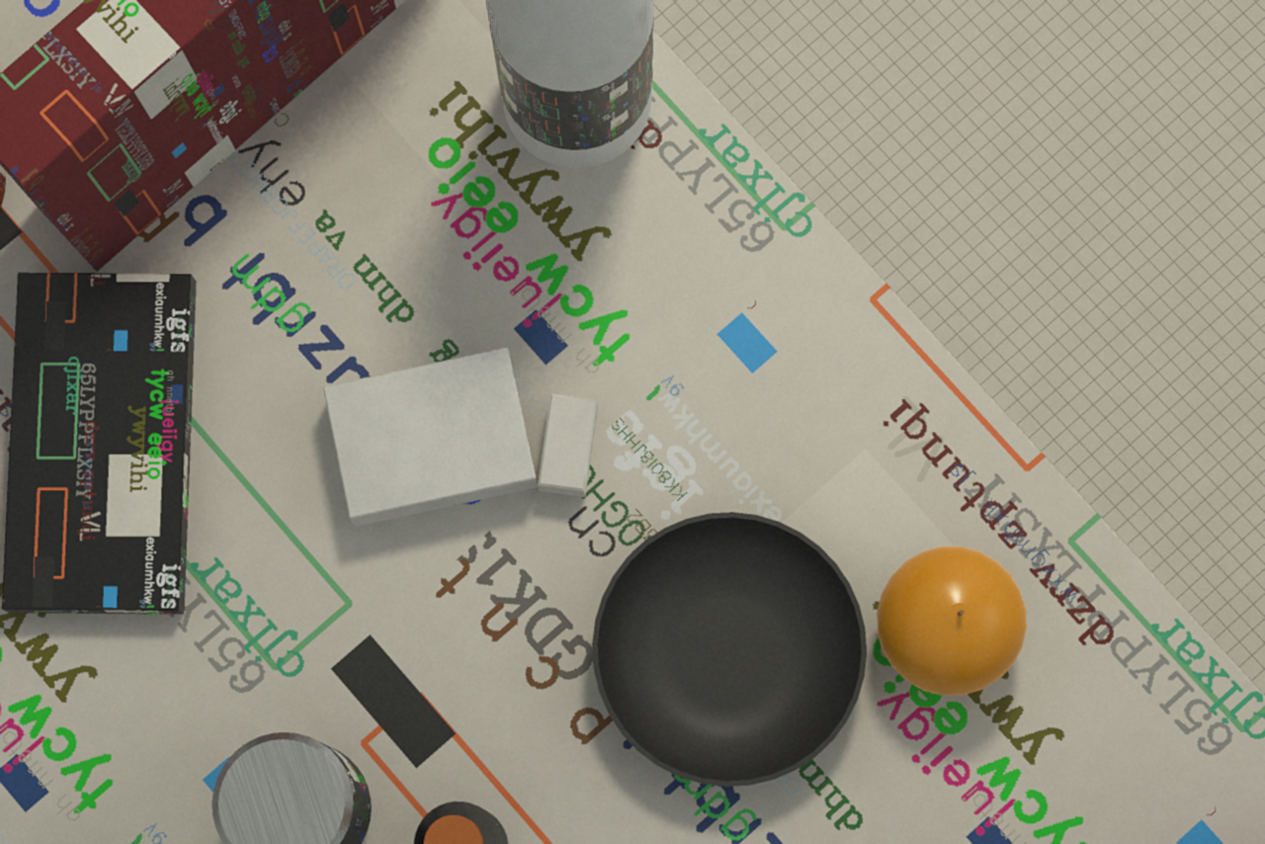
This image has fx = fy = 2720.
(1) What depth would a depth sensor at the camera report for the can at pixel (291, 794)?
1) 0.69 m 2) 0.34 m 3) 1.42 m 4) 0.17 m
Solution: 3) 1.42 m
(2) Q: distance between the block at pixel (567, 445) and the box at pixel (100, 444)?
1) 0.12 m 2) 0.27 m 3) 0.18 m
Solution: 2) 0.27 m
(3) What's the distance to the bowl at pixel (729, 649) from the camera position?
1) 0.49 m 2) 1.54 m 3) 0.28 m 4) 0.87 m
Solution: 2) 1.54 m
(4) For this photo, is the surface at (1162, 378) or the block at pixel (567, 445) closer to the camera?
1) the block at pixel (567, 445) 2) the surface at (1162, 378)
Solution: 1) the block at pixel (567, 445)
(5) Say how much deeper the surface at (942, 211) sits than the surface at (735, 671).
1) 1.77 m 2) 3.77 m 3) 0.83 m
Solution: 3) 0.83 m
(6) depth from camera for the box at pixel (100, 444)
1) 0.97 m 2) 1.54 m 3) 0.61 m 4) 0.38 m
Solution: 2) 1.54 m
